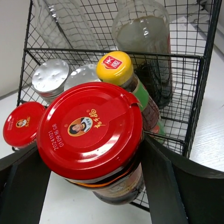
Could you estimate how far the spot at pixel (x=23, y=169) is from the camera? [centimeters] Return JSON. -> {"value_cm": 9.0}
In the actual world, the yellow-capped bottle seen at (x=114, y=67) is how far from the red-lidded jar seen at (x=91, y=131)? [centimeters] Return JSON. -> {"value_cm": 7.5}
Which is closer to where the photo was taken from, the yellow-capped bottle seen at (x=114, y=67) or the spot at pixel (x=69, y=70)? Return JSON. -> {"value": "yellow-capped bottle seen at (x=114, y=67)"}
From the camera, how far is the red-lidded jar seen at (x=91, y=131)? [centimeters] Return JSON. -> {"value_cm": 10.2}
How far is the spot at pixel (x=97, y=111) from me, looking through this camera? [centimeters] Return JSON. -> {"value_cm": 10.8}
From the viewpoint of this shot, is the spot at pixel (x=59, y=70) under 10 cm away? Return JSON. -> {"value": false}
